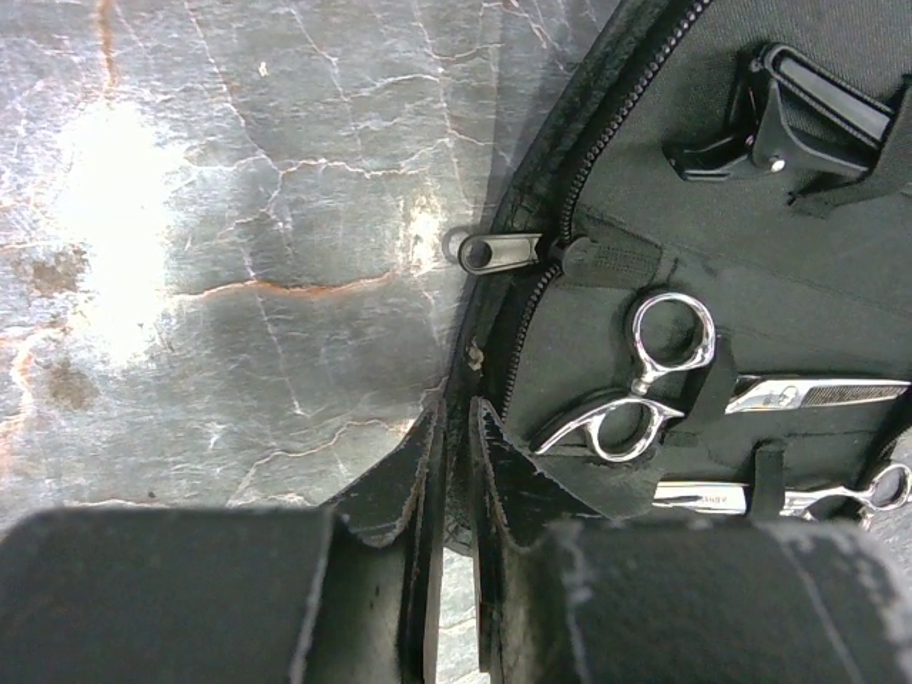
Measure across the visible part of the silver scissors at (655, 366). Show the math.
True span ~ 5.4 cm
Endpoints: (592, 449), (703, 305)
Apparent span = sqrt((703 - 592)**2 + (449 - 305)**2) = 182 px
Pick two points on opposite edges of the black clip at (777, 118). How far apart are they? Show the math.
True span ~ 3.0 cm
Endpoints: (776, 44), (779, 170)
Apparent span = sqrt((779 - 776)**2 + (170 - 44)**2) = 126 px
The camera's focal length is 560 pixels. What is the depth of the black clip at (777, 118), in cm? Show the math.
Distance from the camera = focal length * true span / apparent span = 560 * 3.0 / 126 = 13.3 cm
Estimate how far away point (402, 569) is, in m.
0.077
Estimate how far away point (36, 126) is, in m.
0.105
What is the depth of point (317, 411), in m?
0.144
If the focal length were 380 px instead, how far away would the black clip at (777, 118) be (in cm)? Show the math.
Distance from the camera = focal length * true span / apparent span = 380 * 3.0 / 126 = 9.0 cm
